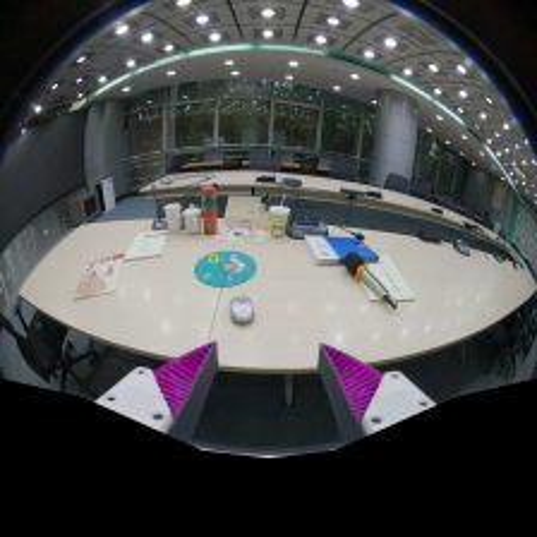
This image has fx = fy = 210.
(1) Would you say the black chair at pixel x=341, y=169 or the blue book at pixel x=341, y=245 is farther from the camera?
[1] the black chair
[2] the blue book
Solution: [1]
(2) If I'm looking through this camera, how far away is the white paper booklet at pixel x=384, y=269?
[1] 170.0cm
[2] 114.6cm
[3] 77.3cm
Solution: [3]
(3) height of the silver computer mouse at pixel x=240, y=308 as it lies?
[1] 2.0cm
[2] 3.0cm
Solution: [2]
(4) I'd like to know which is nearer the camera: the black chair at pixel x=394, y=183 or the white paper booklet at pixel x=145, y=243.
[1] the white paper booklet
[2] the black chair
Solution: [1]
